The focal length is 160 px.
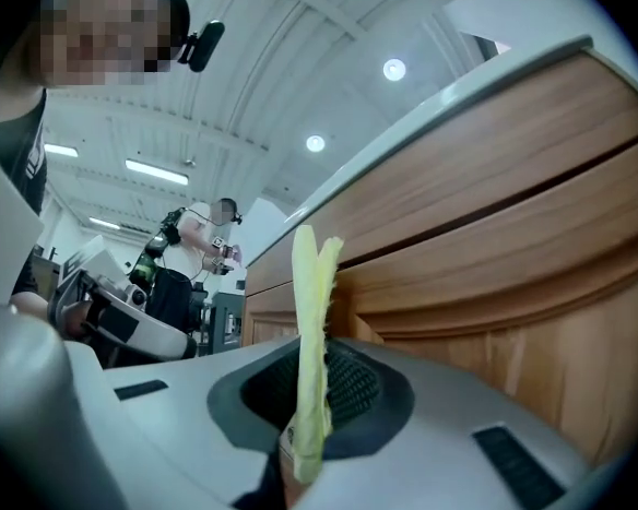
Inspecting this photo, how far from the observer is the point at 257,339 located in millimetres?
266

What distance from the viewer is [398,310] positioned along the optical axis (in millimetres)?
86

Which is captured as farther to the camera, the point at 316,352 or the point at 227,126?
the point at 227,126

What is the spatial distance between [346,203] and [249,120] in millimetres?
2497

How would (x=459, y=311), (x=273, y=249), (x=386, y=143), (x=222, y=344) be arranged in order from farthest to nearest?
(x=222, y=344)
(x=273, y=249)
(x=386, y=143)
(x=459, y=311)

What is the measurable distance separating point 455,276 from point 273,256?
232 millimetres

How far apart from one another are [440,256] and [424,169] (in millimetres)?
56

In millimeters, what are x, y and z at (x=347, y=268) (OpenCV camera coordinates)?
(22, 10, 125)

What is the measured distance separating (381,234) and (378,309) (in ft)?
0.160

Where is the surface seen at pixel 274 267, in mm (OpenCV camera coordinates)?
(-66, 18, 239)

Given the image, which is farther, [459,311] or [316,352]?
[316,352]

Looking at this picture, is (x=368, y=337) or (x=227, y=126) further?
(x=227, y=126)

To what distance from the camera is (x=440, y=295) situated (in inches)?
2.73

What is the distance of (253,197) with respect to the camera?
2959mm

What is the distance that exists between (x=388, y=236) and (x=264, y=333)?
0.784ft

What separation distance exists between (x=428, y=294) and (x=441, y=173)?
70 mm

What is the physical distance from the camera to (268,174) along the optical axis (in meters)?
2.481

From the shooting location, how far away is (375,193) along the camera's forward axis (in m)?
0.116

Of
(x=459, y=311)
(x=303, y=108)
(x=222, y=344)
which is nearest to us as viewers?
(x=459, y=311)

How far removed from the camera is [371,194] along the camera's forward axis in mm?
118

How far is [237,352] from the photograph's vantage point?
0.232 ft

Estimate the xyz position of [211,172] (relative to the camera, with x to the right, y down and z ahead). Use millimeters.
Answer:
(-1898, -1468, 2414)

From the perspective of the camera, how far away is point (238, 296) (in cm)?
92.8
